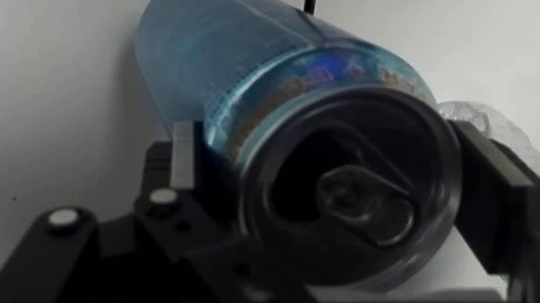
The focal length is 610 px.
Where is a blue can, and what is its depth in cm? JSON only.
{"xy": [332, 143], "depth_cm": 14.8}
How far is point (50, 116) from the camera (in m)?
0.378
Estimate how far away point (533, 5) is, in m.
0.407
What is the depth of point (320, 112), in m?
0.140
